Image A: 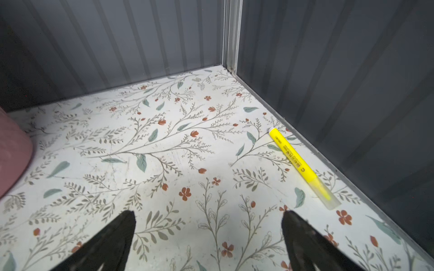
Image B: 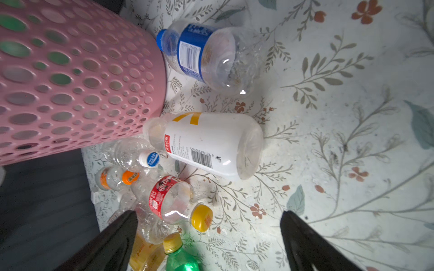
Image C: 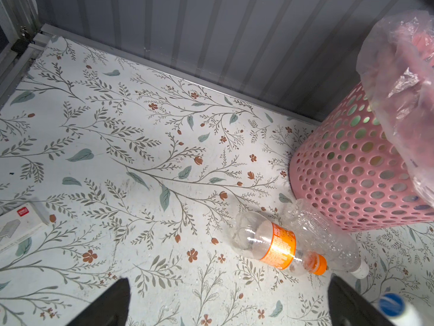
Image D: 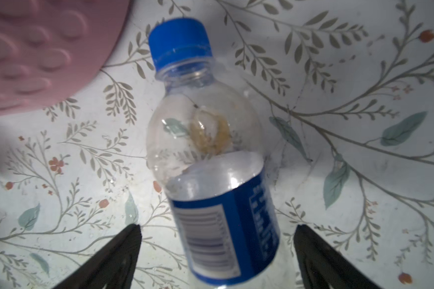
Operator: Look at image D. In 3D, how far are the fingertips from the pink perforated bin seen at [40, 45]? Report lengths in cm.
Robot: 11.7
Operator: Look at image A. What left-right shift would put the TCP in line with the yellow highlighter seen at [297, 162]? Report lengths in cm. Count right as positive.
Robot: 13.1
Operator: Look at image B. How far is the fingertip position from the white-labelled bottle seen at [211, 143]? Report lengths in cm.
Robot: 6.3
